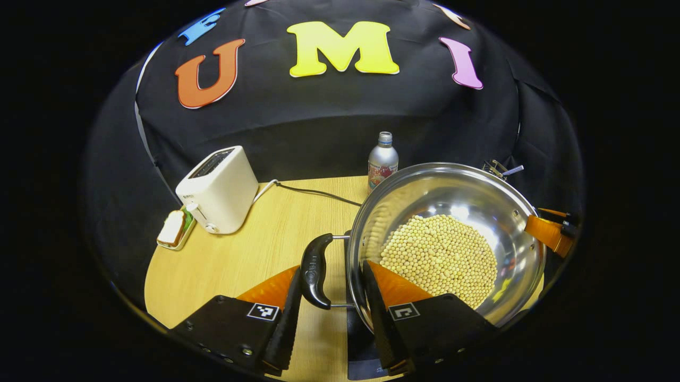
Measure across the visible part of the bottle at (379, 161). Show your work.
Actual span ≈ 5.8 cm
Edges: (368, 161), (398, 162)
Span in the image = √((398 - 368)² + (162 - 161)²) = 30 px
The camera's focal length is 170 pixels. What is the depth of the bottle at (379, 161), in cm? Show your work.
Depth = focal length · actual span / span in the image = 170 · 5.8 / 30 = 32.9 cm
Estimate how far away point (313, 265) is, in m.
0.127
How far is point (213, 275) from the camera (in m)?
0.241
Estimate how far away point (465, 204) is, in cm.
20.8
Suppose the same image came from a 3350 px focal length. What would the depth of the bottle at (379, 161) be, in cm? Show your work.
Depth = focal length · actual span / span in the image = 3350 · 5.8 / 30 = 647.7 cm
